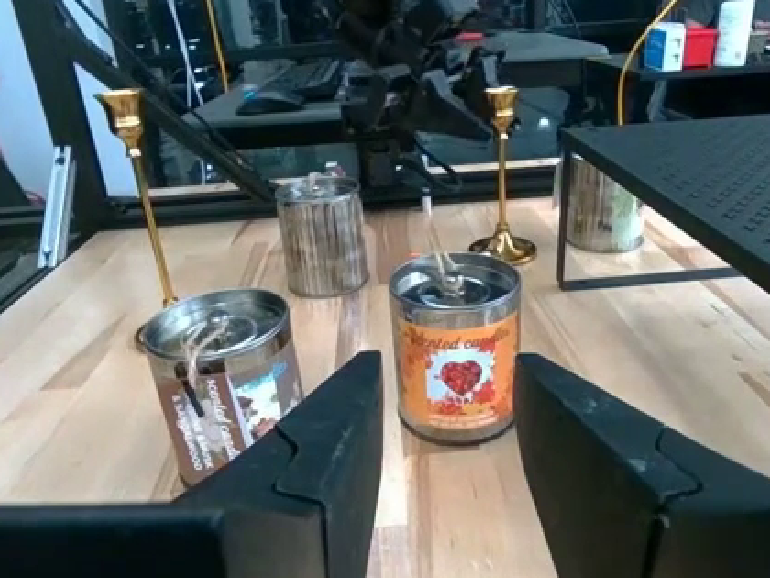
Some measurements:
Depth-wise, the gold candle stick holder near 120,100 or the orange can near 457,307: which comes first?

the orange can

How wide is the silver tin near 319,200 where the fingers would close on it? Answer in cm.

approx. 7.1 cm

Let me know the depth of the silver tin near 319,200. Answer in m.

approx. 0.513 m

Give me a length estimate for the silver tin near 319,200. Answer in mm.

approx. 111 mm

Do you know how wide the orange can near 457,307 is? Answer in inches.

approx. 2.7 in

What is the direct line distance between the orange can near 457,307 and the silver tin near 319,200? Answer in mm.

approx. 236 mm

